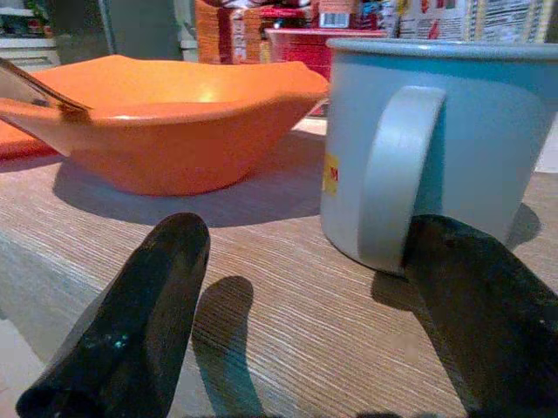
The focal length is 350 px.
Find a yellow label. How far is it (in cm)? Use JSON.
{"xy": [330, 182], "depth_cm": 13.5}
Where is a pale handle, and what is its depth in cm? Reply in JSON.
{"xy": [410, 117], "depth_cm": 9.3}
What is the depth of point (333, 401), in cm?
8.8
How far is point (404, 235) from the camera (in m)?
0.097
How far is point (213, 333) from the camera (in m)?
0.106
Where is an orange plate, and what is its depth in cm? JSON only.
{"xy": [171, 126], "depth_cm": 12.3}
